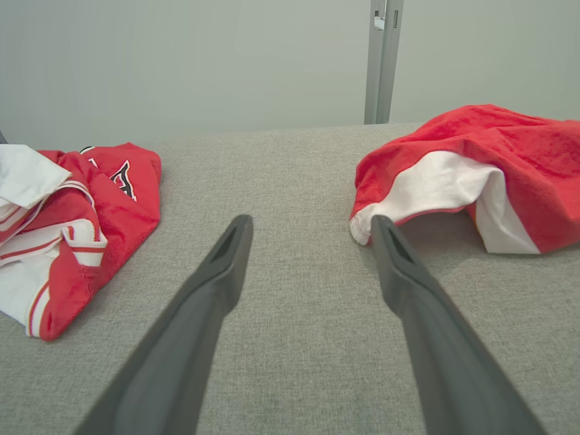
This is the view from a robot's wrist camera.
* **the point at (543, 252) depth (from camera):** 20 centimeters
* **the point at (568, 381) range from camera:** 15 centimeters
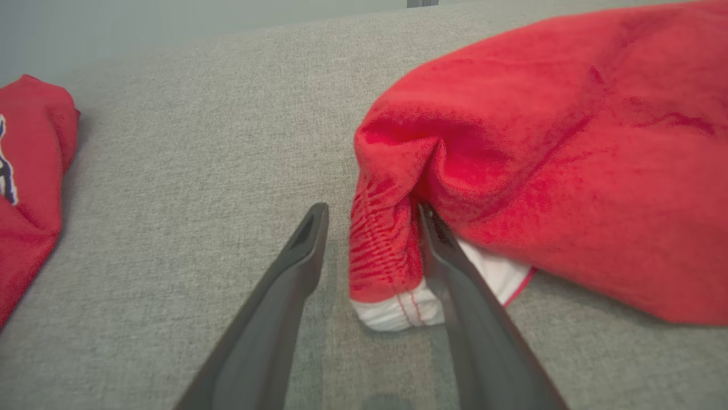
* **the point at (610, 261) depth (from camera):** 9 centimeters
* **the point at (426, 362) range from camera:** 9 centimeters
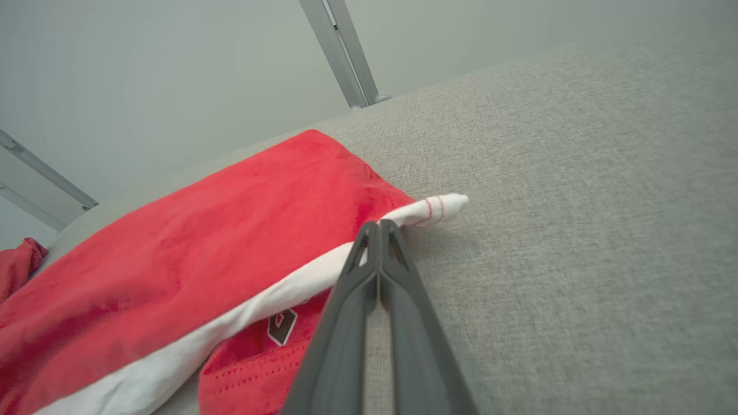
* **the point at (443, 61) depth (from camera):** 56 centimeters
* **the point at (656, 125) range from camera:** 15 centimeters
